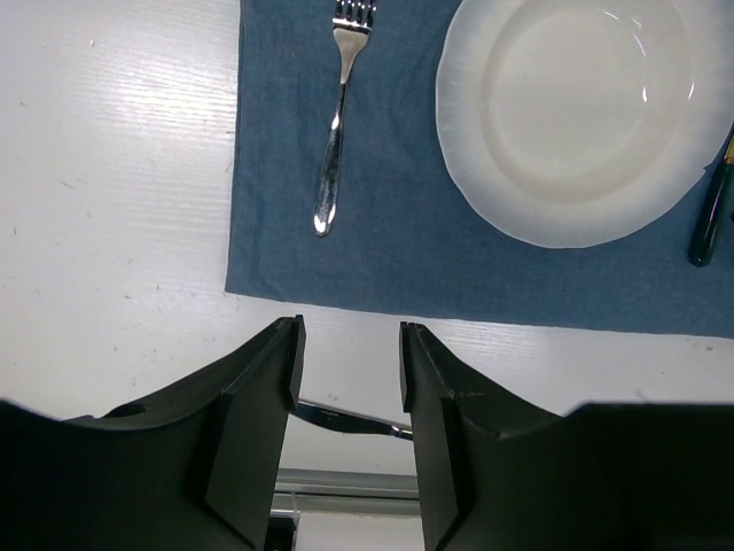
In camera coordinates, the surface at (380, 130) has a depth of 32 cm.
Out of the surface at (209, 383) and the surface at (692, 158), the one further from the camera is the surface at (692, 158).
The surface at (593, 181) sits 33 cm from the camera.
Looking through the camera, the surface at (396, 155) is about 33 cm away.
